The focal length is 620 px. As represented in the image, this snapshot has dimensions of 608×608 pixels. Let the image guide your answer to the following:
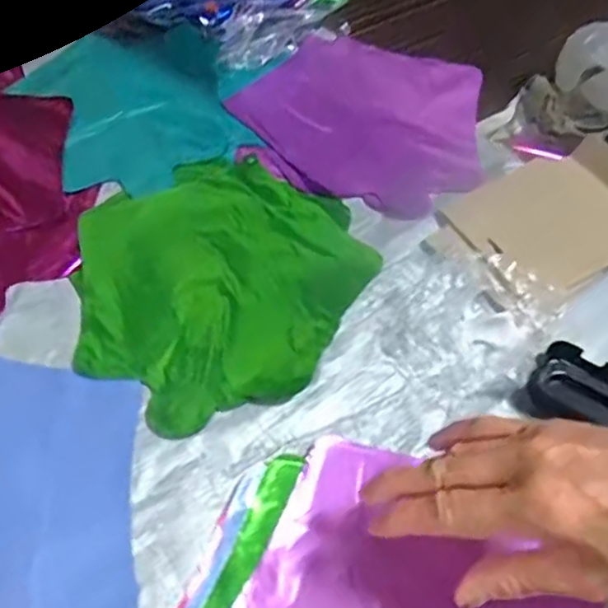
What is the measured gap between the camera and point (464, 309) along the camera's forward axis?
48.2 centimetres

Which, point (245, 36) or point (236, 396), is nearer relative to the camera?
point (236, 396)

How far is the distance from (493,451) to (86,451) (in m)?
0.25

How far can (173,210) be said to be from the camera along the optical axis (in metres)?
0.53

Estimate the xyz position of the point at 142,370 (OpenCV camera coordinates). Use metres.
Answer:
(-0.113, 0.046, 0.435)

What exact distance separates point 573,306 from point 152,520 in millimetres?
406

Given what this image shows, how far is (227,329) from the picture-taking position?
1.517 feet

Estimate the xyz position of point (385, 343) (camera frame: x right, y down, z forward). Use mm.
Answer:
(60, 30, 463)

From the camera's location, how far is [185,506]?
0.38 metres

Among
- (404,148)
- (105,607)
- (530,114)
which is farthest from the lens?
(530,114)

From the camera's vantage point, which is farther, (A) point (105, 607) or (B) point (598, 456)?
(A) point (105, 607)

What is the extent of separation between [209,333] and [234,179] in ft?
0.55

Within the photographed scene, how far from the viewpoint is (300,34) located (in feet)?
2.33

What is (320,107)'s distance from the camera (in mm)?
639

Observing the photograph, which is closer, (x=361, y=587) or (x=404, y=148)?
(x=361, y=587)

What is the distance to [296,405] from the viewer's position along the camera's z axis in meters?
0.42

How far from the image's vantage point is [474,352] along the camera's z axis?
46.6cm

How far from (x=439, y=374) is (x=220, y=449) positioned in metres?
0.17

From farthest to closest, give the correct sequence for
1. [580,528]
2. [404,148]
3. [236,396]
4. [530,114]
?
1. [530,114]
2. [404,148]
3. [236,396]
4. [580,528]

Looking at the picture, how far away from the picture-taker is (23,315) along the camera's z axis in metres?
0.46

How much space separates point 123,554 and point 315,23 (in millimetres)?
589

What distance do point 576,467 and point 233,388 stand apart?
9.05 inches

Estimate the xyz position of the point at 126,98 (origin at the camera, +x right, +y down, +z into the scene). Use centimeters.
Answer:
(-17.4, -20.1, 61.0)
